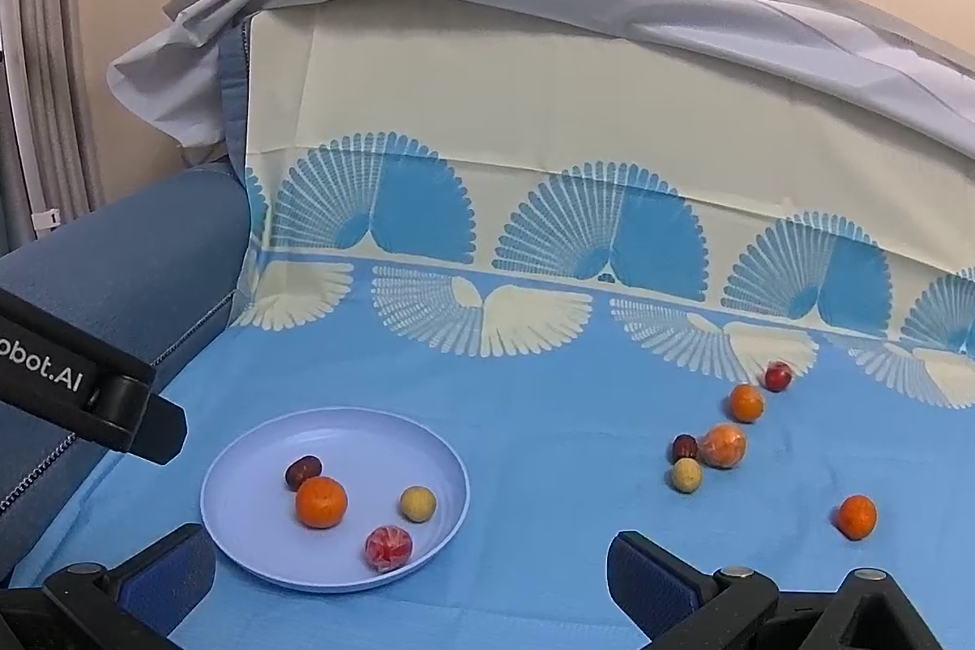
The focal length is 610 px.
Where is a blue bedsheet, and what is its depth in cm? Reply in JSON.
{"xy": [562, 437], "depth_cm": 52.7}
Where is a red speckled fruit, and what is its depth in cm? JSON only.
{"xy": [387, 550], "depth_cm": 38.3}
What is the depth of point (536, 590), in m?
0.382
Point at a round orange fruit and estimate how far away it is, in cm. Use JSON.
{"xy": [747, 400], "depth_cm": 51.8}
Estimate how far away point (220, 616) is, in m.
0.361
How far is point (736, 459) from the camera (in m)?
0.464
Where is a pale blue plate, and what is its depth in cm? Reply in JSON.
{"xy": [374, 452], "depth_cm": 49.7}
